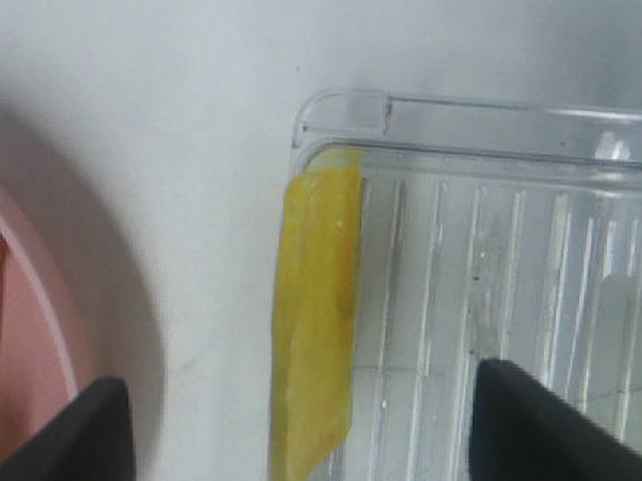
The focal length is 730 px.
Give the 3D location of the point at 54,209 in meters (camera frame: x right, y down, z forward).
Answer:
(-0.081, -0.009, 0.218)

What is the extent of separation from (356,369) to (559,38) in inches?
4.35

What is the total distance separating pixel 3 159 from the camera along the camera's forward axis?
21.7cm

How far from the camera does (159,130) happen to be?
21.4cm

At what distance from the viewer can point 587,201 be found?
8.31 inches

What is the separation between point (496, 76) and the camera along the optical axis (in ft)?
0.69

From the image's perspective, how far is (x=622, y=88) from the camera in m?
0.21

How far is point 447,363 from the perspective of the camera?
0.713 ft

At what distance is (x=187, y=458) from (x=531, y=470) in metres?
0.15

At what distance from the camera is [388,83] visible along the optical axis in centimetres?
21.0

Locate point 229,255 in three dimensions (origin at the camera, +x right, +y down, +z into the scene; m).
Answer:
(-0.027, 0.005, 0.217)

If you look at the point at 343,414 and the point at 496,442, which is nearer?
the point at 496,442

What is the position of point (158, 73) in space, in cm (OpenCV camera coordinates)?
(-4.8, -4.9, 21.2)

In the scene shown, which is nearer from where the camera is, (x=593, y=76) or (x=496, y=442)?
(x=496, y=442)

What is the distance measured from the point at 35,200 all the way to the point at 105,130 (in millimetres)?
31

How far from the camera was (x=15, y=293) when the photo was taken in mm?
212

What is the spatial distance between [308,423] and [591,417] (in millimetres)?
90

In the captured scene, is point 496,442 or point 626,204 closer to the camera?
point 496,442

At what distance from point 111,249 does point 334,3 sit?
9.8 cm

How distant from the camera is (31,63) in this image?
21.4 cm

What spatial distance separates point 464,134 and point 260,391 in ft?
0.32
